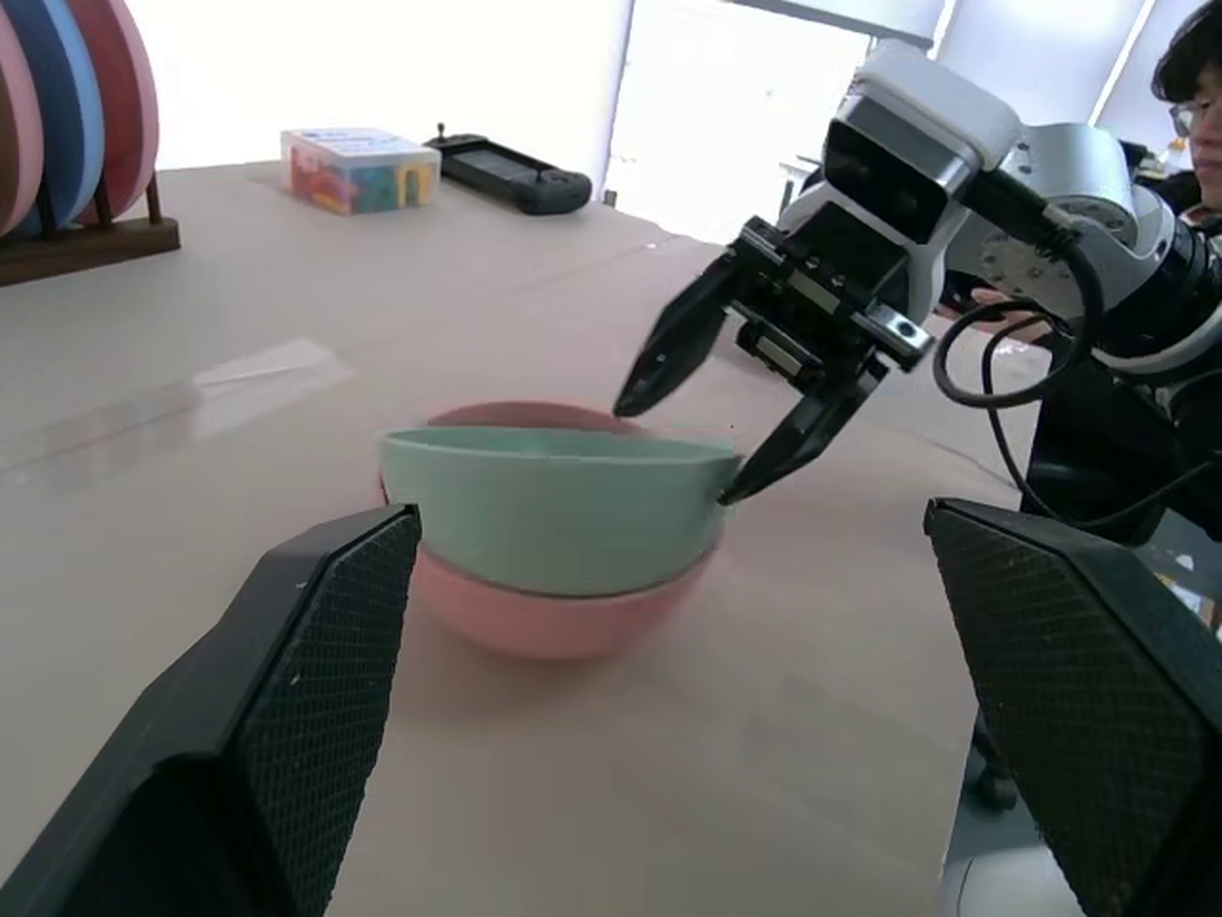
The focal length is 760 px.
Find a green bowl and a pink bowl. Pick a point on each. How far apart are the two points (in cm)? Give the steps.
Green bowl: pixel (552, 509), depth ≈ 22.6 cm
Pink bowl: pixel (545, 616), depth ≈ 24.0 cm
Offset across the image ≈ 3.5 cm
Depth offset = 24.0 - 22.6 = 1.4 cm
Distance = sqrt(offset across the image^2 + depth offset^2) = sqrt(3.5^2 + 1.4^2) = 3.8 cm
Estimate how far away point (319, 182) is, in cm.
69.8
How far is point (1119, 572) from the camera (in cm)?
7.1
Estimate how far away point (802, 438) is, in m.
0.25
